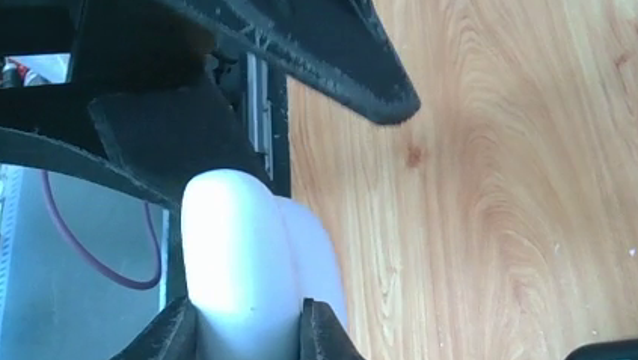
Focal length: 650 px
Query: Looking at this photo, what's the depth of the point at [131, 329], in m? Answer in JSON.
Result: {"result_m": 0.620}
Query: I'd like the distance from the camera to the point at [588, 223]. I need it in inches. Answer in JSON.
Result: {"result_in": 14.8}
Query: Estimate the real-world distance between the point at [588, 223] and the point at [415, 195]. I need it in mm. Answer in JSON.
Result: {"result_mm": 120}
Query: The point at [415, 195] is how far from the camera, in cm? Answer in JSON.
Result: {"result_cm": 45.9}
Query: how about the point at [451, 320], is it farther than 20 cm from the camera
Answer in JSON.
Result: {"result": true}
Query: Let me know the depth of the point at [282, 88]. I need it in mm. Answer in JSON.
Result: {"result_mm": 596}
